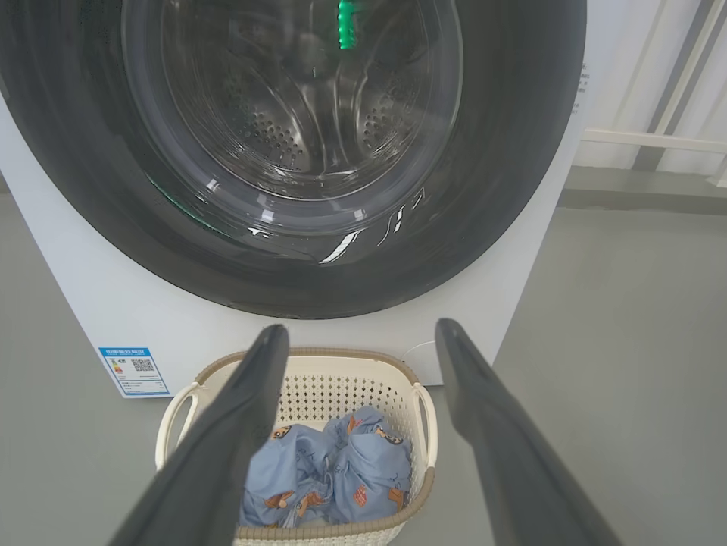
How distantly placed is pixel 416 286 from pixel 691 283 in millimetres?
890

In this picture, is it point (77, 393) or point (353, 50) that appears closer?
point (353, 50)

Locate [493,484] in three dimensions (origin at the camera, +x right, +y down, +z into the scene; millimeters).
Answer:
(25, 41, 72)

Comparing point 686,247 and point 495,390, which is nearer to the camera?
point 495,390

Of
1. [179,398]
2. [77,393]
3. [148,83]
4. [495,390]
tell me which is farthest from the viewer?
[77,393]

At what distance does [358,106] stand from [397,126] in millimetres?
45

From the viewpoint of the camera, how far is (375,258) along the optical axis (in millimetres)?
400

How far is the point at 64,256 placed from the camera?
15.77 inches

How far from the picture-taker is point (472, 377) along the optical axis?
0.281ft

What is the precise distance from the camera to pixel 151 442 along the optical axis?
50.6cm

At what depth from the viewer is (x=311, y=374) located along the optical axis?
513mm

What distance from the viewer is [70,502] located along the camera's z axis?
0.439m

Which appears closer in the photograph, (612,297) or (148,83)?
(148,83)

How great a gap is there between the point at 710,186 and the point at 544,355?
119.4 centimetres

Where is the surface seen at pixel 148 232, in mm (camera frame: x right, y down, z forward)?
(-209, -39, 365)

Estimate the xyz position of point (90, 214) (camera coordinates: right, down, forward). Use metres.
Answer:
(-0.255, -0.054, 0.348)

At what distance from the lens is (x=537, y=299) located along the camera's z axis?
0.804 meters

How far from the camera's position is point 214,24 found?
0.319 m

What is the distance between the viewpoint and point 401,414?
1.591 feet

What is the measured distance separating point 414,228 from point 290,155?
15.5 centimetres

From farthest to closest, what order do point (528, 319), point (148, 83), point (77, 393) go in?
point (528, 319) → point (77, 393) → point (148, 83)

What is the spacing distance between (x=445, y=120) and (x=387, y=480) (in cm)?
37.3

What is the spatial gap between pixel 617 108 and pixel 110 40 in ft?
4.616
